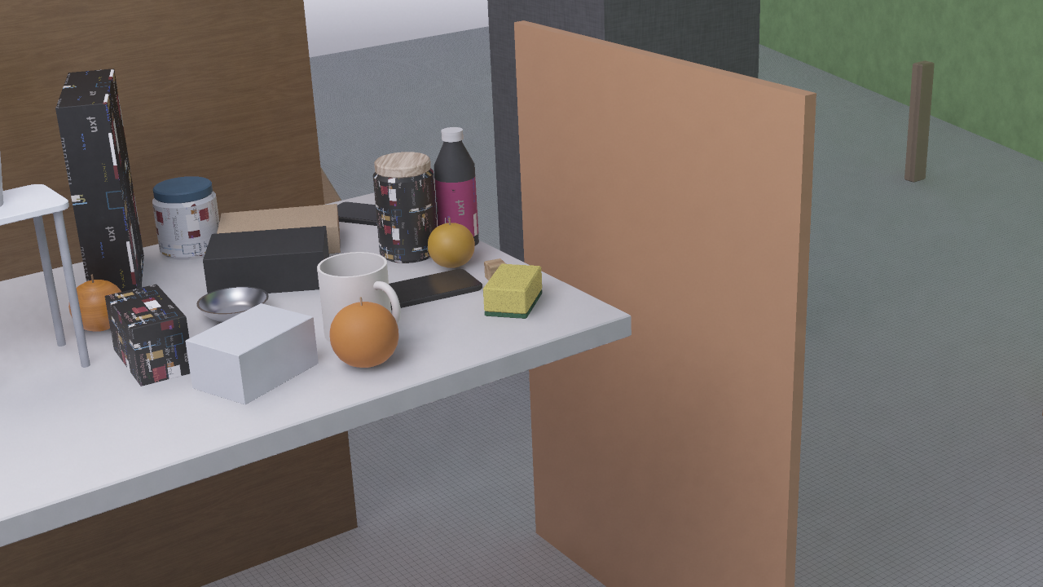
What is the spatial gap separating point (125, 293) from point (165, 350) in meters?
0.116

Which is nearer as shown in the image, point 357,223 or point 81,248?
point 81,248

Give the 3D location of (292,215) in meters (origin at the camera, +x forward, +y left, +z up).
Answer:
(1.947, 0.332, 0.113)

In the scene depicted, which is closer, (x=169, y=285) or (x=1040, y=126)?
(x=169, y=285)

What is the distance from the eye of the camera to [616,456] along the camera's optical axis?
230.0 centimetres

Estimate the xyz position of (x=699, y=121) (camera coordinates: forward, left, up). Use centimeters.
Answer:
(189.8, -25.2, 24.4)

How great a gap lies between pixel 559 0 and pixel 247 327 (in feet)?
4.842

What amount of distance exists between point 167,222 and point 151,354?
404 mm

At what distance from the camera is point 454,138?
1.857m

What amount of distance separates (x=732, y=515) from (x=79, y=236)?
1044 millimetres

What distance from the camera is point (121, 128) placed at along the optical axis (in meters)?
1.815

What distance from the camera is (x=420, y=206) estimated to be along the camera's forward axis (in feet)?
6.015

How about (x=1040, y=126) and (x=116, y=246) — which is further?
(x=1040, y=126)

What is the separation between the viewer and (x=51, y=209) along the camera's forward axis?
1.506 m

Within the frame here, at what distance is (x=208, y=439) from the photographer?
141.2cm

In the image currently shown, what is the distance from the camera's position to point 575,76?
2122mm

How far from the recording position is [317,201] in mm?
2388
